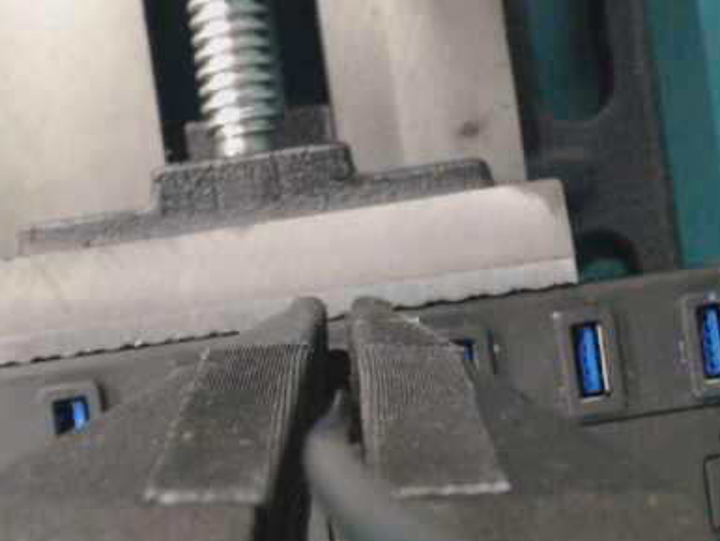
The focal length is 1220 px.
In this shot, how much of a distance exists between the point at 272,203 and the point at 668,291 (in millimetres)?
67

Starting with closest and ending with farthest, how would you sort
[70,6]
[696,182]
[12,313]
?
1. [12,313]
2. [70,6]
3. [696,182]

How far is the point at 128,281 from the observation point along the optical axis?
0.20 m

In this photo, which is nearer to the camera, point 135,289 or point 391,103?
point 135,289

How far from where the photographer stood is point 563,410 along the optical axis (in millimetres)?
197

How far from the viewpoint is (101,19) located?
221mm

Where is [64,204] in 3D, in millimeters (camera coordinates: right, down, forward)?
(-53, -12, 219)

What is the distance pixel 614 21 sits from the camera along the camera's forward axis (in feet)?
0.81

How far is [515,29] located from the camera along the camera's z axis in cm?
23.6

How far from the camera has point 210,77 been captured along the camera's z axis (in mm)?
208

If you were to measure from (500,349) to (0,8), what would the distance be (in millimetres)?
108

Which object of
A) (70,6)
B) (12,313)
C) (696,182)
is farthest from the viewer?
(696,182)

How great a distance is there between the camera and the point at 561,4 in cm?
25.7

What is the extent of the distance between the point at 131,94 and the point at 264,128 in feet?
0.09

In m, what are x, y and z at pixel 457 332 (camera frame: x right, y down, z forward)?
(0.016, 0.010, 0.195)

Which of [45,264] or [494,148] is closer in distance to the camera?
[45,264]

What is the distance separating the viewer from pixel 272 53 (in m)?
0.21

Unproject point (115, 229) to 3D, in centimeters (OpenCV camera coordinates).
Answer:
(-4.0, -0.7, 19.9)

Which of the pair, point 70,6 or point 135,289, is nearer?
point 135,289

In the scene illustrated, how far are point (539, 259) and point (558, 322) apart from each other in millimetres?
11

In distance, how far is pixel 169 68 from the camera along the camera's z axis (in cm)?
23.4
